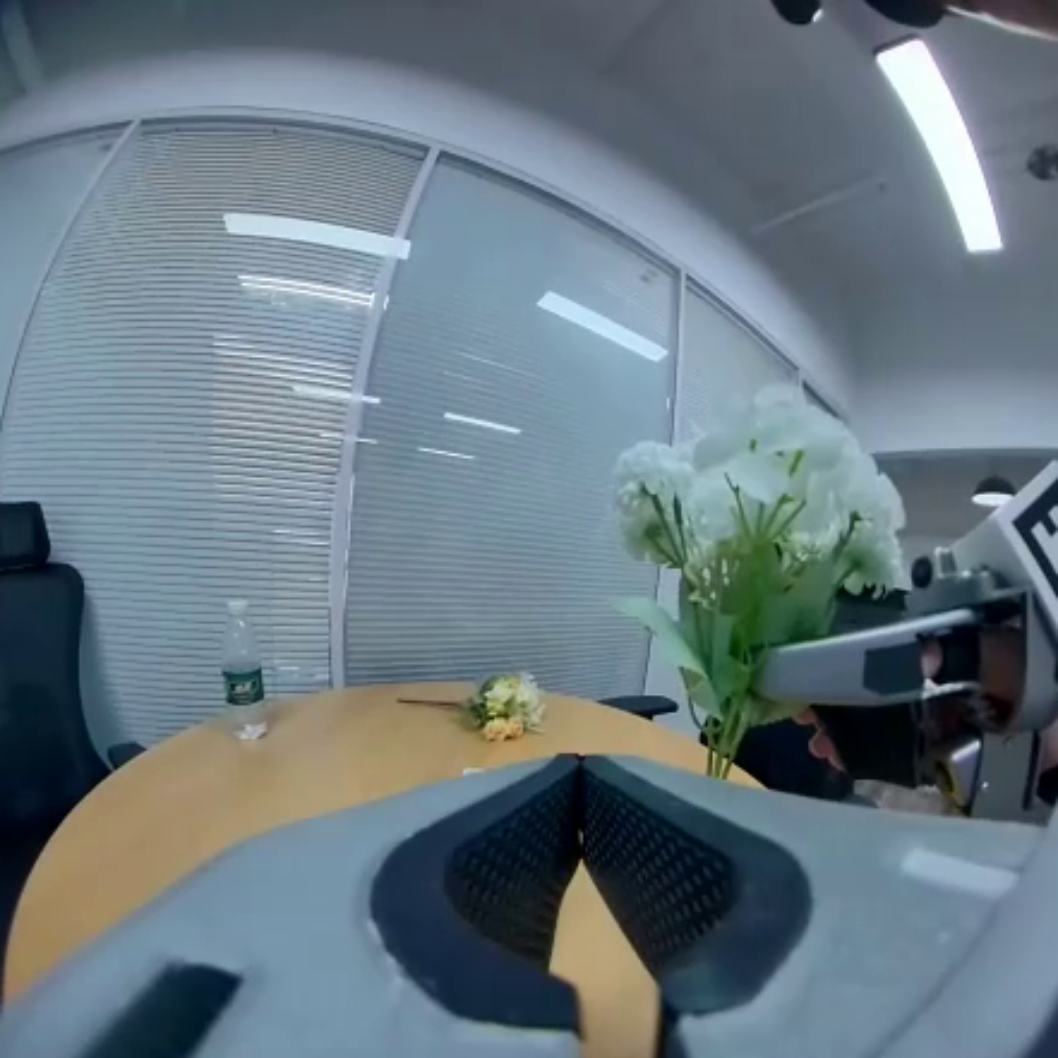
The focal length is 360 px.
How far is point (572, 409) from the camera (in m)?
1.125
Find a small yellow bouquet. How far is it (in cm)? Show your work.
Location: (507, 706)
Opposite edges: (474, 723), (538, 691)
Size in the image = sqrt((538 - 474)^2 + (723 - 691)^2) = 72 px
Actual size ≈ 13.9 cm
Distance from the camera = focal length * actual size / size in the image = 360 * 13.9 / 72 = 69.5 cm
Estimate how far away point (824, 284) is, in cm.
215.8
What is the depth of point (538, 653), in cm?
116.0
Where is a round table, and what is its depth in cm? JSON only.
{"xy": [269, 778], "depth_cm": 38.5}
